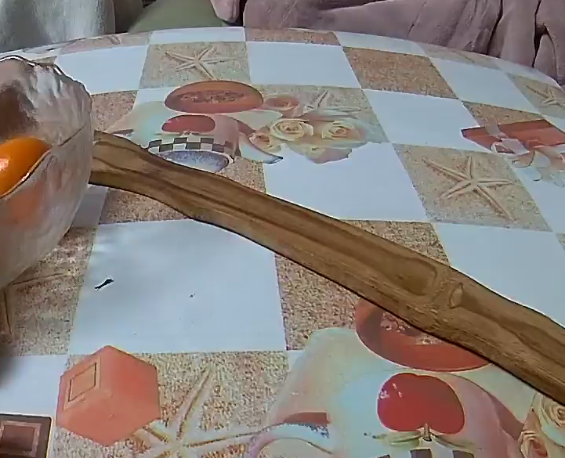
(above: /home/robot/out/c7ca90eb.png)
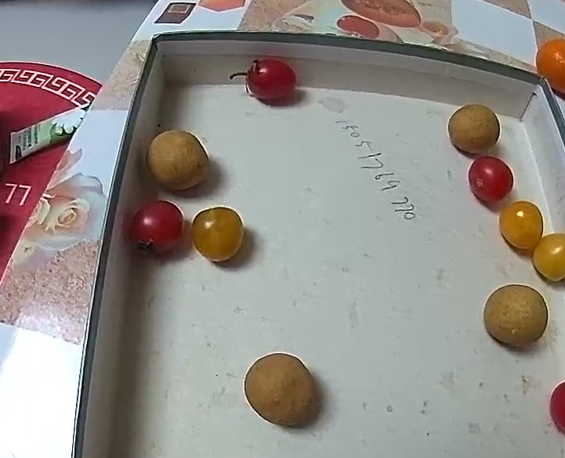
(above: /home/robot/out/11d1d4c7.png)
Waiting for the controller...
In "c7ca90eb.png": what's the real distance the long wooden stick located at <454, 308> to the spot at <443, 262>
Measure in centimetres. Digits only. 3.4
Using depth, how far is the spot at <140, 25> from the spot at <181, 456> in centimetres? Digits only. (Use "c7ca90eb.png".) 63.3
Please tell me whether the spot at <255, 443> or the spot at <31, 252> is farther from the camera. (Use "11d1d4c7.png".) spot at <31, 252>
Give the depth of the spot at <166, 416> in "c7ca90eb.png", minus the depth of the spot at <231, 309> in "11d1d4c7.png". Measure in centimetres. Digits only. -7.4
